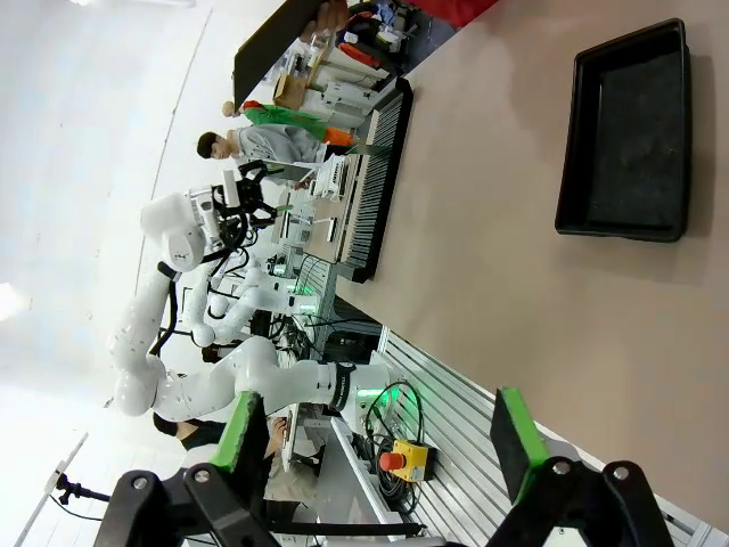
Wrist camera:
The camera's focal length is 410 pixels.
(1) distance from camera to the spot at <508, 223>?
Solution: 0.469 m
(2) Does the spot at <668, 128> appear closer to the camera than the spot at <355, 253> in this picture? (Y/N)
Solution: Y
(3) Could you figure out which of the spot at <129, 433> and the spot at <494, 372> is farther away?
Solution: the spot at <129, 433>
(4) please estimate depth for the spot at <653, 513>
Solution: 0.065 m
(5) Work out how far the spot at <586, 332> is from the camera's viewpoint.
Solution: 0.324 m
